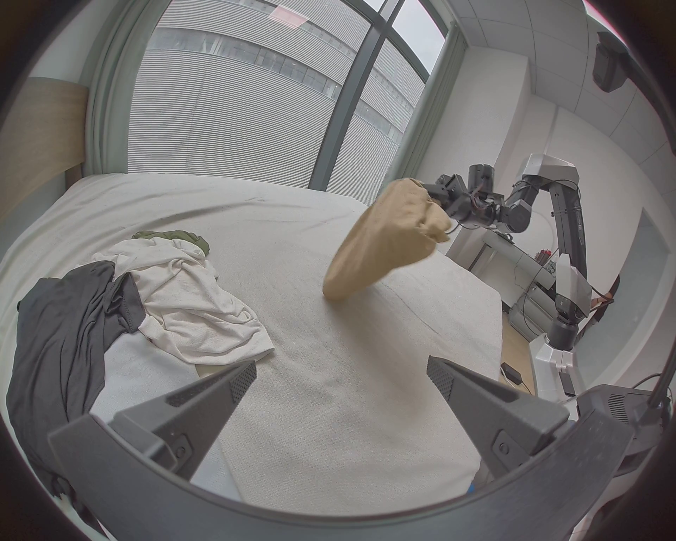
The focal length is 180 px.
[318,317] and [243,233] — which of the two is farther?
[243,233]

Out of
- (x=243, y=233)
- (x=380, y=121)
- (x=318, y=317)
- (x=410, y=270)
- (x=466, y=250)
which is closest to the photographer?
(x=318, y=317)

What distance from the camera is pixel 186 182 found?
619mm

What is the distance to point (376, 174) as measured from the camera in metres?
1.670

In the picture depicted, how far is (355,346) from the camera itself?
0.290 meters

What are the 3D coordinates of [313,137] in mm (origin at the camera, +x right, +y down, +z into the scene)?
(-186, -1034, 1213)

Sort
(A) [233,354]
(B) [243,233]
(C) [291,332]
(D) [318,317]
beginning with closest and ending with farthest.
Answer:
(A) [233,354]
(C) [291,332]
(D) [318,317]
(B) [243,233]

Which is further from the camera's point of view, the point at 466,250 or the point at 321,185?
the point at 466,250

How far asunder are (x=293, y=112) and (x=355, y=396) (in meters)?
1.532

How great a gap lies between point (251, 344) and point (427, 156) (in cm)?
232.0

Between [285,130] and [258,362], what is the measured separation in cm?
141.0

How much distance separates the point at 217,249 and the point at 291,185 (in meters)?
1.181

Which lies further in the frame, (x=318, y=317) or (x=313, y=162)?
(x=313, y=162)

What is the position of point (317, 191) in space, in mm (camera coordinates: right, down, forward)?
(-150, -617, 1337)

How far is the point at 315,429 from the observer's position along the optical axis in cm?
16.3

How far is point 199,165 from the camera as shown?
0.832m

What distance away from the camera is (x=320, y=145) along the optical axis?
1293 millimetres

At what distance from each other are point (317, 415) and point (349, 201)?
1.406 metres

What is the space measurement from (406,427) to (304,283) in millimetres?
309

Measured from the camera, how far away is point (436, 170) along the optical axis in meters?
1.677

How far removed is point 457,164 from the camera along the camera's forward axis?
4.992 ft

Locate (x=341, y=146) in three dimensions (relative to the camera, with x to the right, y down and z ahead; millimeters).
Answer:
(34, -999, 1293)

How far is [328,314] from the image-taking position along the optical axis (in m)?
0.328
